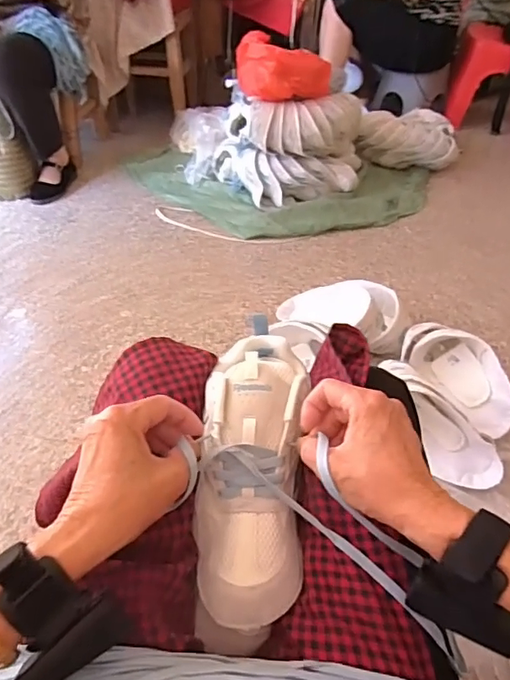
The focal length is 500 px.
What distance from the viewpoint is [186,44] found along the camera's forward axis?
5.769ft

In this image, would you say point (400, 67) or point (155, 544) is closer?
point (155, 544)

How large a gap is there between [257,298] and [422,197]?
2.337 feet

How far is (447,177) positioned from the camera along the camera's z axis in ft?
5.67

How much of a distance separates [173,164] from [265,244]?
542 mm

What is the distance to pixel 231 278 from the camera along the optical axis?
1.29m

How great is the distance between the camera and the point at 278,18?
184.3cm

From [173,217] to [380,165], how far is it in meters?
0.75

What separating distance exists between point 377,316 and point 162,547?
30.40 inches

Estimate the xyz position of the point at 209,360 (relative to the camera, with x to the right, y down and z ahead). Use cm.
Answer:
(-4.4, 2.0, 48.7)

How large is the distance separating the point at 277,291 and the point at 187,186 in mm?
572

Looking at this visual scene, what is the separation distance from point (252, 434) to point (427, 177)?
1.54 metres

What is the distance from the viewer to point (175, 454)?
14.95 inches

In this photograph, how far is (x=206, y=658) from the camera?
332mm

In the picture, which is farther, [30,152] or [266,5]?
[266,5]

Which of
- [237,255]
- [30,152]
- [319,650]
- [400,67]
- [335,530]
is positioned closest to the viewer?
[319,650]

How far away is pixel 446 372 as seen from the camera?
1014 mm

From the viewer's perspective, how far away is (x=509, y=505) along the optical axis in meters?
0.84

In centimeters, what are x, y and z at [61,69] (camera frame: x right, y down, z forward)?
(-55.7, -77.7, 144.4)

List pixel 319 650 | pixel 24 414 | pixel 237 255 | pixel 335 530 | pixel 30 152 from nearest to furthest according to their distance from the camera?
pixel 319 650 → pixel 335 530 → pixel 24 414 → pixel 237 255 → pixel 30 152

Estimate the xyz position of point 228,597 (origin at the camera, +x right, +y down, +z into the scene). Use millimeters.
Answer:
(-20, 190, 371)

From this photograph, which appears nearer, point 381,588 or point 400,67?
point 381,588

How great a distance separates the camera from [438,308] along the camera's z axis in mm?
1224
